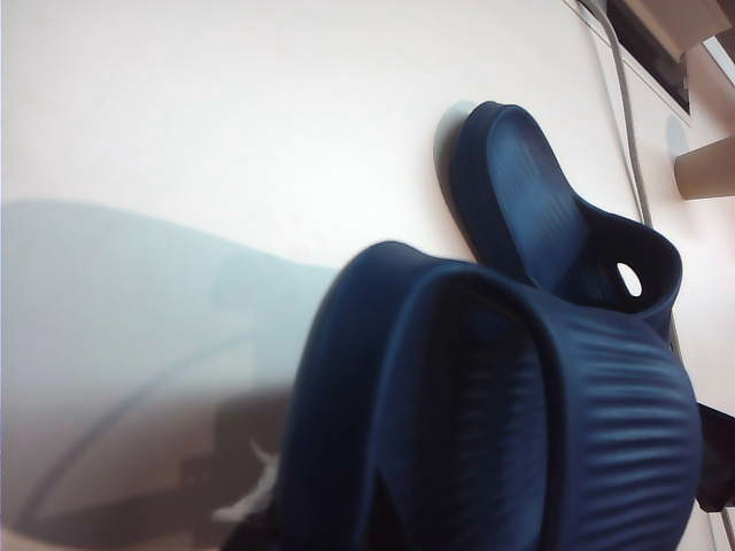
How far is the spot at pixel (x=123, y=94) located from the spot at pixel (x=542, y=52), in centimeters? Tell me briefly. Straight-line distance, the spot at pixel (x=123, y=94) to the spot at pixel (x=542, y=52): 34 cm.
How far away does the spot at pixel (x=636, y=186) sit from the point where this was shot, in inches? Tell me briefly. The camera sees the spot at pixel (x=636, y=186) at a depth of 20 in.
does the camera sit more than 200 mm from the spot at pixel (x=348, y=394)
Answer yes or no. no
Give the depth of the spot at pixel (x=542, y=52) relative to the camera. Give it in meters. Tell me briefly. The spot at pixel (x=542, y=52) lies at roughly 0.42 m from the camera.
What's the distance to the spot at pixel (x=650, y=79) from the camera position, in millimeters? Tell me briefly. The z-distance from the camera to the spot at pixel (x=650, y=79) is 576 mm.
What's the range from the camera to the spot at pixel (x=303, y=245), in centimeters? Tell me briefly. Looking through the camera, the spot at pixel (x=303, y=245) is about 24 cm away.
